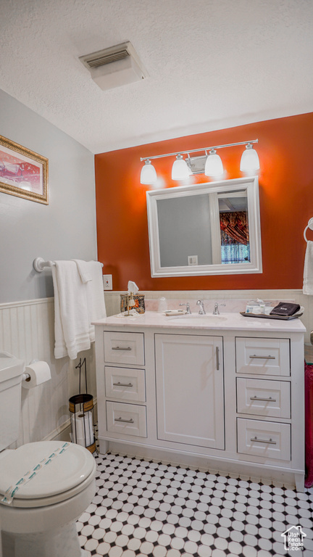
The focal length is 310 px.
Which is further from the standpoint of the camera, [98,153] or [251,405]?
[98,153]

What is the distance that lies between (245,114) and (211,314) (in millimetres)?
1454

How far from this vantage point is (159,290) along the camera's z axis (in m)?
2.57

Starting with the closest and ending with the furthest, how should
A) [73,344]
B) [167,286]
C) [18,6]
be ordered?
[18,6]
[73,344]
[167,286]

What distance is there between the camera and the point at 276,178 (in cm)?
222

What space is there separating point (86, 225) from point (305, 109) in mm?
1837

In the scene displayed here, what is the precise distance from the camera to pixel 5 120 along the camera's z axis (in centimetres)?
181

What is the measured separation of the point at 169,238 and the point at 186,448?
58.7 inches

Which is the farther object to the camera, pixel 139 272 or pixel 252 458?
pixel 139 272

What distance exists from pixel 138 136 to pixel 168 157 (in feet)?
0.96

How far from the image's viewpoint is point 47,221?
2.14 metres

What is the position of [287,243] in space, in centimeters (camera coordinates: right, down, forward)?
(93, -25, 220)

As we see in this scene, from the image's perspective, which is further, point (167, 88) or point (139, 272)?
point (139, 272)

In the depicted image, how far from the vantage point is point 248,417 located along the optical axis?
5.73 ft

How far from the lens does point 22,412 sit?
1848mm

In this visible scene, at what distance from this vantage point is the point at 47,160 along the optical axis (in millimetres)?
2141

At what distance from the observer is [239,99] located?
201 cm

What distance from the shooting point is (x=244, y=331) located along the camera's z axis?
1749 mm

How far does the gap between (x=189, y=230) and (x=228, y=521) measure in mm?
1814

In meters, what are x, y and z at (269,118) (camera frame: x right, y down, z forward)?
(0.81, -1.15, 2.23)

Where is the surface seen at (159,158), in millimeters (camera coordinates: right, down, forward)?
(21, -993, 2562)

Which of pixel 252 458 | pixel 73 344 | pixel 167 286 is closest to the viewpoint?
pixel 252 458

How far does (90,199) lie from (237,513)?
239cm
